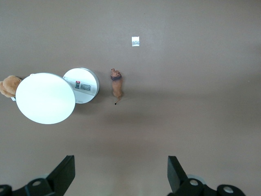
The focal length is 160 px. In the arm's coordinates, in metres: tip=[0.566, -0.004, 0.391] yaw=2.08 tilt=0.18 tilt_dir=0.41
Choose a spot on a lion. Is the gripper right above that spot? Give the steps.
Lion: at (116, 83)
Spot straight below the gripper: (130, 87)
Gap right in the picture ≈ -0.041 m
Gap up in the picture ≈ 0.023 m
Picture right, in the arm's axes = (cos(yaw), sin(yaw)) = (cos(2.08), sin(2.08)) = (-0.487, 0.873)
Picture up, in the arm's axes = (-sin(yaw), cos(yaw)) = (-0.873, -0.487)
Move = gap right * picture right + gap up * picture up = -0.041 * (-0.487, 0.873) + 0.023 * (-0.873, -0.487) = (0.000, -0.047) m
Goal = tip + move = (0.566, -0.004) + (0.000, -0.047) = (0.566, -0.051) m
Length of the move = sqrt(0.000^2 + (-0.047)^2) = 0.047 m
Lined up (within 0.02 m)? 0.047 >= 0.02, so no
